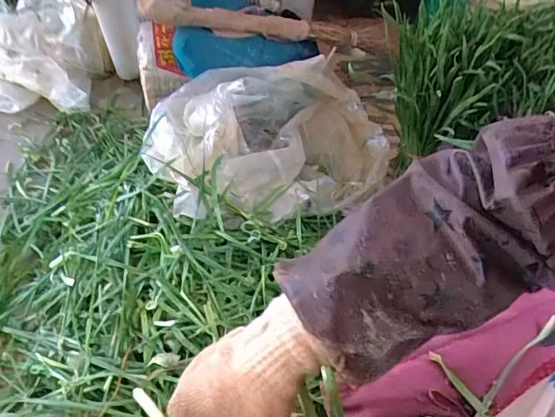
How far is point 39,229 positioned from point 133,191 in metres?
0.256

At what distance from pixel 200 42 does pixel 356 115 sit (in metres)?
0.381

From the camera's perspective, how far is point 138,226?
0.777m

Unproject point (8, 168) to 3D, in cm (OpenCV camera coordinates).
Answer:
(-61.6, -9.1, 103.6)

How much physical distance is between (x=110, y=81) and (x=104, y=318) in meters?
0.764

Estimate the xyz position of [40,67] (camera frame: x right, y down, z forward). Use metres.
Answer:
(-0.570, -0.339, 1.090)

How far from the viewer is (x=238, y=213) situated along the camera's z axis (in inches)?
31.19

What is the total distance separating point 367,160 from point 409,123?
0.133 metres

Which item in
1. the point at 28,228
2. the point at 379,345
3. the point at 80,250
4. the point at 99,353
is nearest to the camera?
the point at 379,345

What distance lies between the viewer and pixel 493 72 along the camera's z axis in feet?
2.503

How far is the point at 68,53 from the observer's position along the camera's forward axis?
3.912 ft

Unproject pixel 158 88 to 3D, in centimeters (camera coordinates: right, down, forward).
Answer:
(-27.7, -27.7, 105.0)

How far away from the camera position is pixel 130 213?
2.598 feet

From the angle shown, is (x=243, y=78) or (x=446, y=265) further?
(x=243, y=78)

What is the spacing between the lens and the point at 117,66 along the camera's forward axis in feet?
4.002

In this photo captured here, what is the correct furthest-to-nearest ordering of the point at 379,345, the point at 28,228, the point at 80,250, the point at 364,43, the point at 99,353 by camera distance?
the point at 364,43 > the point at 28,228 > the point at 80,250 > the point at 99,353 > the point at 379,345

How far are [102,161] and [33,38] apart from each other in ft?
1.463

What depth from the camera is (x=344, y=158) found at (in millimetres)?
1022

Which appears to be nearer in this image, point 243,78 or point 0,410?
point 0,410

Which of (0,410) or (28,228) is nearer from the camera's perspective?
(0,410)

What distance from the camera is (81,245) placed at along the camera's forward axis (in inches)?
31.91

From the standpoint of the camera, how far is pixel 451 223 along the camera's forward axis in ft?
0.948

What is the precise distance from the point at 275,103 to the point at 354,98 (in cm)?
19.2
